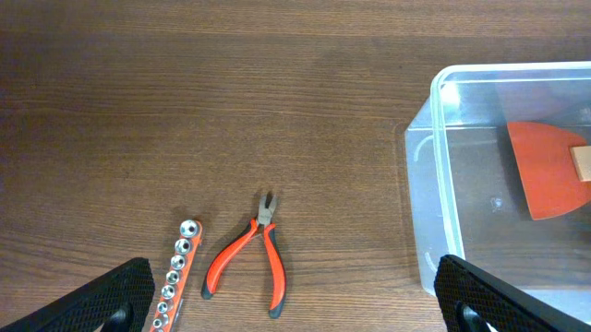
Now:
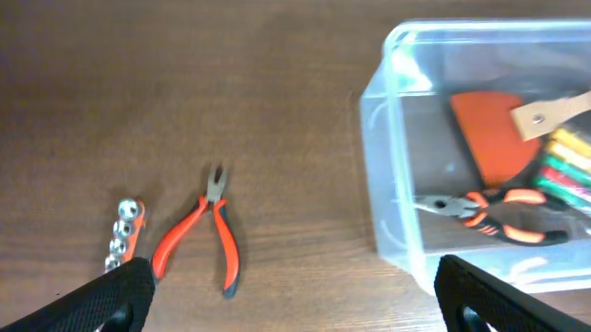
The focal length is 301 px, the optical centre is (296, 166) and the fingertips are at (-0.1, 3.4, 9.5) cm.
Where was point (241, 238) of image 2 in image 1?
[288, 260]
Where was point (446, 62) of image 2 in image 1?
[498, 98]
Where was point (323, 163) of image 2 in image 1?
[368, 193]
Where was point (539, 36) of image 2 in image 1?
out of view
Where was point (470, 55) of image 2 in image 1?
[523, 92]
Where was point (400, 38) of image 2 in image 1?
[448, 78]
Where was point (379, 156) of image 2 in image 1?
[424, 188]
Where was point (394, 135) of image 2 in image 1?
[441, 166]
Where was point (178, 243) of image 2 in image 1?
[230, 261]
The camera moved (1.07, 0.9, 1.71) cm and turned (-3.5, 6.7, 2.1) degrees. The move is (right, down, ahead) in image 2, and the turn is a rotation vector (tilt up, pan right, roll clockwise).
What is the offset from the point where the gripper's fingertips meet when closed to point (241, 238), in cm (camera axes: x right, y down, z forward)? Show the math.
Match in image 1: (288, 260)
Lens distortion: small
Corrected for the turn = (288, 260) rotated by (3.5, -6.7, -2.1) degrees = (256, 242)
Shift in x = 256 - 241 = 15 px
Pixels from centre = 256 - 296 = -40 px
Depth = (focal length * move right - pixels from centre * move ahead) / shift = (301 * 1.07 - (-40) * 1.71) / 15 = (322.07 - (-68.4)) / 15 = 390.47 / 15 = 26.0 cm
Right of the camera = (x - centre x) * depth / focal length = (241 - 296) * 26.0 / 301 = -4.8 cm
Down from the camera = (y - centre y) * depth / focal length = (238 - 166) * 26.0 / 301 = 6.2 cm
From the fingertips = (right, down, depth) - fingertips = (-4.8, 6.2, 26.0) - (-0.1, 3.4, 9.5) = (-4.7, 2.8, 16.5) cm
Between the fingers? no
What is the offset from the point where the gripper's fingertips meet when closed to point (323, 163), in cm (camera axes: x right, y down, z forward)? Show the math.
Match in image 1: (368, 193)
Lens distortion: small
Corrected for the turn = (368, 193) rotated by (3.5, -6.7, -2.1) degrees = (332, 172)
Shift in x = 332 - 323 = 9 px, too small to triangulate
Depth: about 28.8 cm
Right of the camera = (x - centre x) * depth / focal length = (323 - 296) * 28.8 / 301 = 2.6 cm
Down from the camera = (y - centre y) * depth / focal length = (163 - 166) * 28.8 / 301 = -0.3 cm
From the fingertips = (right, down, depth) - fingertips = (2.6, -0.3, 28.8) - (-0.1, 3.4, 9.5) = (2.7, -3.7, 19.3) cm
Between the fingers? no
